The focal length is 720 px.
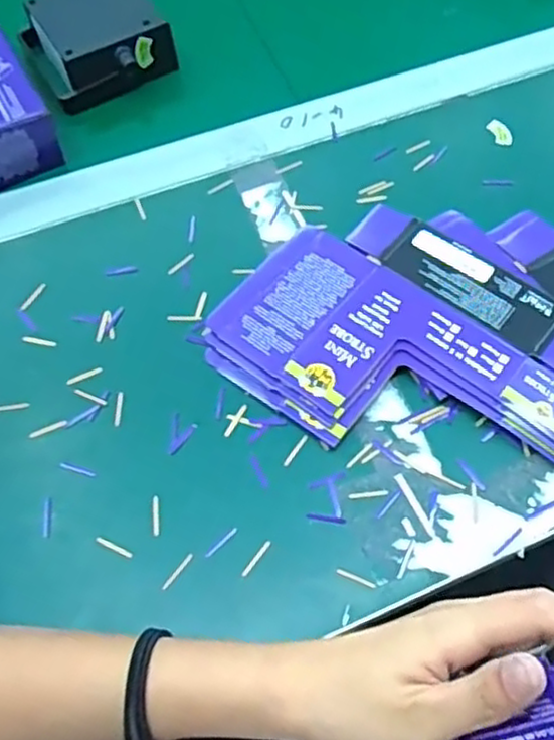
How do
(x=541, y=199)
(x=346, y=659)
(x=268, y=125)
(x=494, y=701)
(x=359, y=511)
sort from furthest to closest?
1. (x=268, y=125)
2. (x=541, y=199)
3. (x=359, y=511)
4. (x=346, y=659)
5. (x=494, y=701)

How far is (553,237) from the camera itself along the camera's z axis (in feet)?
1.418

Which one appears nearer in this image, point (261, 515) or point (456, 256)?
point (261, 515)

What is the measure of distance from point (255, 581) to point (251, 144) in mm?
291

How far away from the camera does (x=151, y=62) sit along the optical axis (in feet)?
1.757

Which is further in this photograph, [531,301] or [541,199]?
[541,199]

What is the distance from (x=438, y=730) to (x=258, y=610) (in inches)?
4.39

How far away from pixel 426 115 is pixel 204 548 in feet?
1.098

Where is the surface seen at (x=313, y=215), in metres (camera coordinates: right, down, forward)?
(0.025, -0.100, 0.461)

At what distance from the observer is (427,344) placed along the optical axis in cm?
39.4

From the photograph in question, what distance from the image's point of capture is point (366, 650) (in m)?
0.282

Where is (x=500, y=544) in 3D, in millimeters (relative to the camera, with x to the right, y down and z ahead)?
(114, 87, 356)

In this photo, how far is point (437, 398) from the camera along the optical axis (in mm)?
395

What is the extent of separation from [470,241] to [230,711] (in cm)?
29.0

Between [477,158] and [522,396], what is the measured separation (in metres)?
0.187

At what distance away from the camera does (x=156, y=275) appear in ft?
1.467

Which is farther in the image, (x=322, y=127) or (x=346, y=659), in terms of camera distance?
(x=322, y=127)

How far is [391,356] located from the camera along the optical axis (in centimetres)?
39.5

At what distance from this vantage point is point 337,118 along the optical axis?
502 millimetres

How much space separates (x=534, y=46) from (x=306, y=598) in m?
0.440

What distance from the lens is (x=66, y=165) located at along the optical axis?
0.501m

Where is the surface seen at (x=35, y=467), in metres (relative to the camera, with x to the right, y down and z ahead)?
(-0.125, 0.051, 0.391)

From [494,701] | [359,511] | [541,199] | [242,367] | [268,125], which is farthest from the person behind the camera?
[268,125]
